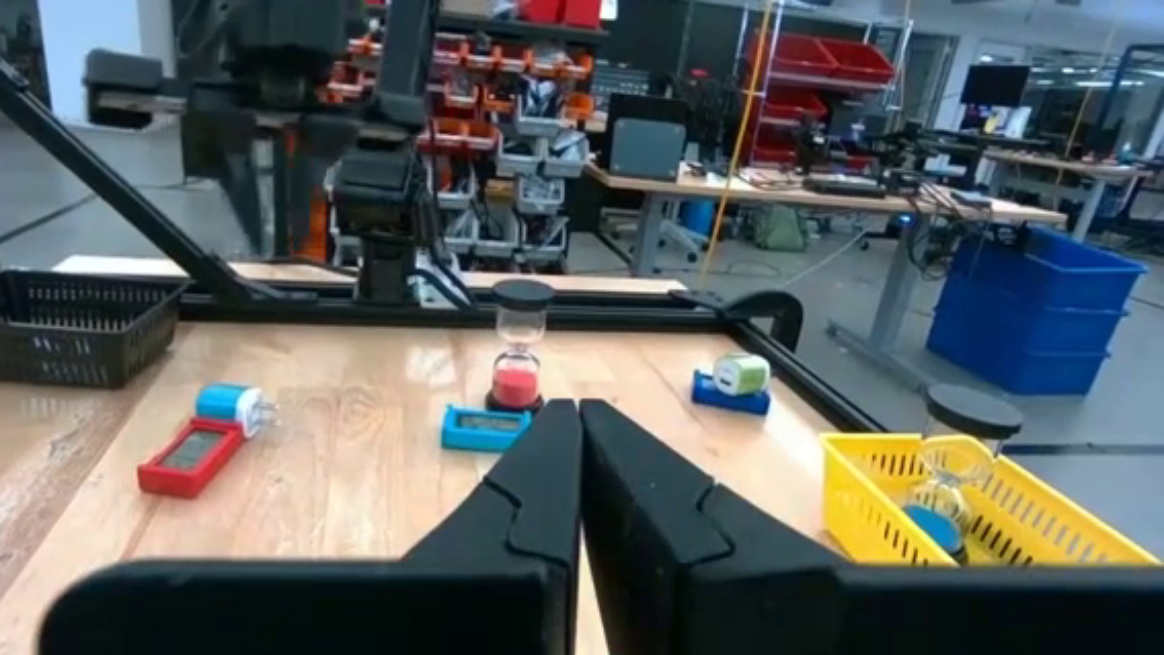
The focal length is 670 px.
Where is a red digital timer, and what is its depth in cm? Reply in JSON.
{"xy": [175, 473], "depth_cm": 38.3}
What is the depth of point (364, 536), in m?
0.371
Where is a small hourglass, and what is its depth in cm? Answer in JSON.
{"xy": [522, 296], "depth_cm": 49.8}
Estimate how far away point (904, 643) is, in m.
0.035
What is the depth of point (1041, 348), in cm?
249.5
